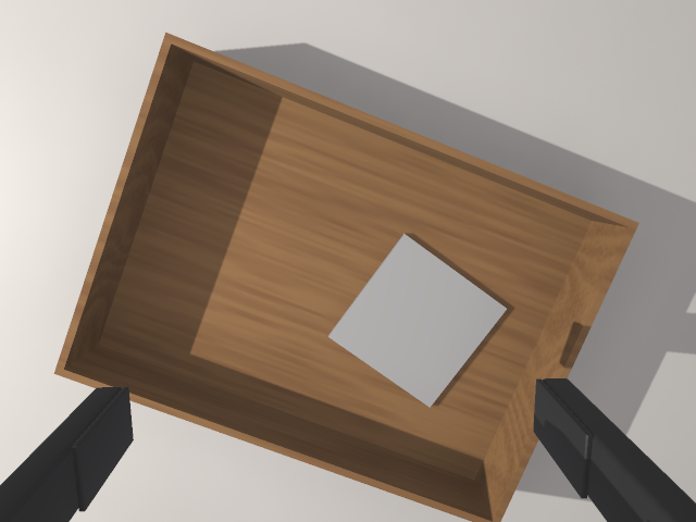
How far are the gripper fingertips from the tile at (417,321) in cm?
Answer:
Roughly 11.2cm.
I'm the arm. In my wrist camera, how far is the tray at (289,251) above or below where I'm pointing in cm?
Answer:
1.7cm up.
Find how much point (359,96) is above or below the end effector axis, per the wrist camera. [cm]
Answer:
7.9cm up.
